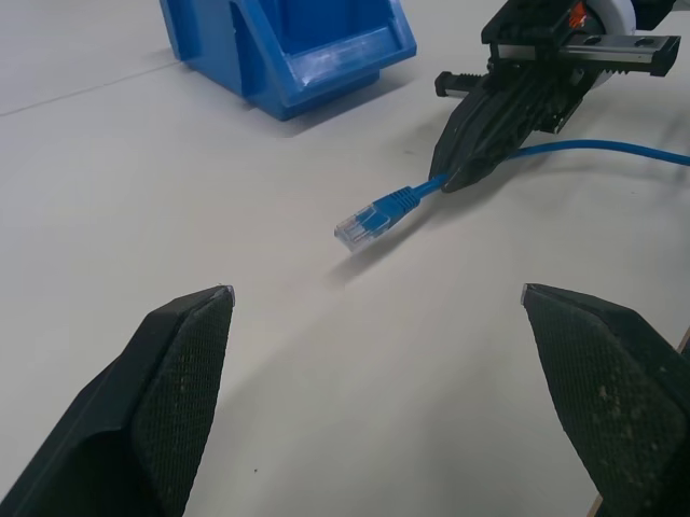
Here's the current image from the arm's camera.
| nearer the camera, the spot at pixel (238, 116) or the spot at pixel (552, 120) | spot at pixel (552, 120) |
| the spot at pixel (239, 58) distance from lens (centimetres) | 26.6 |
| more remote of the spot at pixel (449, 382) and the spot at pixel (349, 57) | spot at pixel (349, 57) |
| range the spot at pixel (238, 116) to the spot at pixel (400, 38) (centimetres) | 12.5 |
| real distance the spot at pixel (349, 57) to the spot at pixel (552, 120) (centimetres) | 13.1 |
